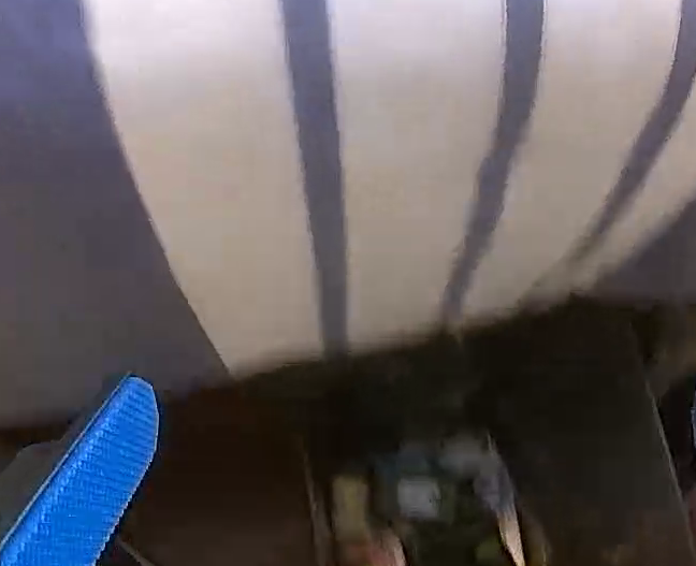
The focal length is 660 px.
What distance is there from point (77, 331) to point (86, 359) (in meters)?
0.026

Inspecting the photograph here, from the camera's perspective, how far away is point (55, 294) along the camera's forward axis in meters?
0.186

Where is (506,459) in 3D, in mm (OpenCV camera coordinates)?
(125, 146, 515)

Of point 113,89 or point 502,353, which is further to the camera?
point 502,353

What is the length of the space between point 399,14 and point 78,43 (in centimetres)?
7.1

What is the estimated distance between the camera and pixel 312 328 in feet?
0.833

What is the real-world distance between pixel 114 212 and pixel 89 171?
0.051ft

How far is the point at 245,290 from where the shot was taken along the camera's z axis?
21.1cm

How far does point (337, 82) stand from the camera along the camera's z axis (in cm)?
14.6

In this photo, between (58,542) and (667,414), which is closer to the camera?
(58,542)

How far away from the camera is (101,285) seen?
0.187 metres

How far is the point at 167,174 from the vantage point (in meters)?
0.156

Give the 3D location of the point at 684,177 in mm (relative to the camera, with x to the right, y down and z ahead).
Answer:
(121, -36, 215)

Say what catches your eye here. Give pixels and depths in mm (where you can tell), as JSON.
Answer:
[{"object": "big cushion", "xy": [322, 13], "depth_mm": 135}, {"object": "black trash bin", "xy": [580, 507]}]

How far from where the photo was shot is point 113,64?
0.431 feet

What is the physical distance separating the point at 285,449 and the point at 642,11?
445 millimetres

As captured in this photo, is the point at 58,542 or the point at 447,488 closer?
the point at 58,542

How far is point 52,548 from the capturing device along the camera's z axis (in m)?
0.080
